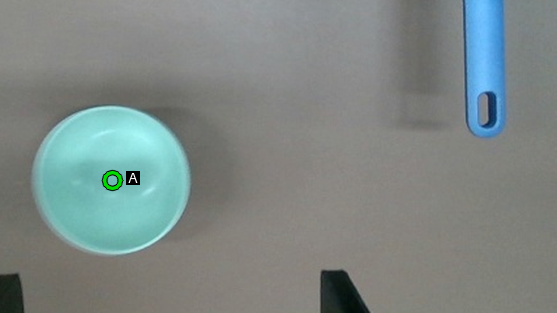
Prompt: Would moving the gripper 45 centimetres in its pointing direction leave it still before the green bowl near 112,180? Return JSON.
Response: {"answer": false}

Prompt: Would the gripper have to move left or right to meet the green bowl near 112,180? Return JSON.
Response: {"answer": "left"}

